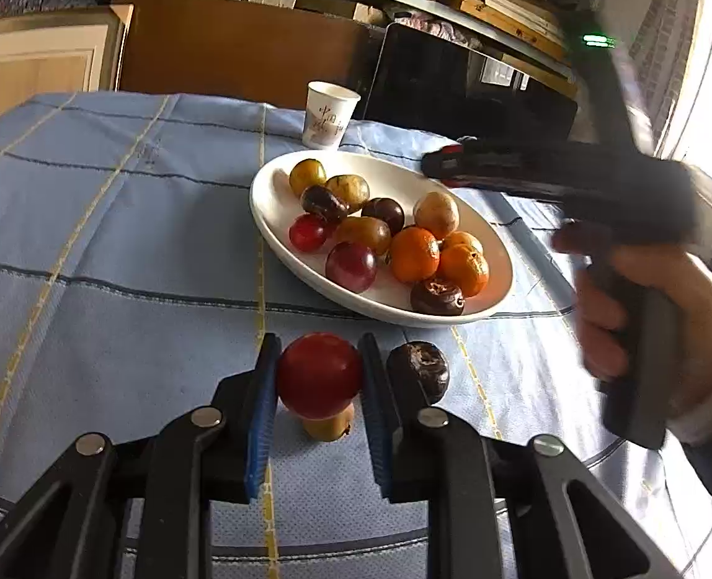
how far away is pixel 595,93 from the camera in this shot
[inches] 5.3 in
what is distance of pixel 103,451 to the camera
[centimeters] 6.1 cm
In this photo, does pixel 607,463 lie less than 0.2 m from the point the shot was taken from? No
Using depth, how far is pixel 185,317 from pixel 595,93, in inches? 10.6 in
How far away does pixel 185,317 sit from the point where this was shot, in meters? 0.235 m
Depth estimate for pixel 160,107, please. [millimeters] 468 mm
